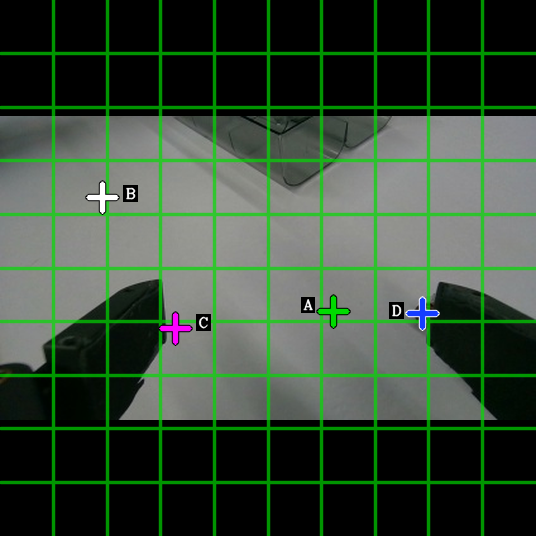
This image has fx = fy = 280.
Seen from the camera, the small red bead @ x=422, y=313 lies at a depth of 12.6 cm.
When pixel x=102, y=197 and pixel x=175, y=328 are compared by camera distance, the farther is pixel x=102, y=197.
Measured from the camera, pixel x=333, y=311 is 13.8 cm away.
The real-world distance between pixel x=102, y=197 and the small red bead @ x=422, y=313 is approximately 23.9 cm.
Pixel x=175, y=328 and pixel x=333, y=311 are 8.2 cm apart.
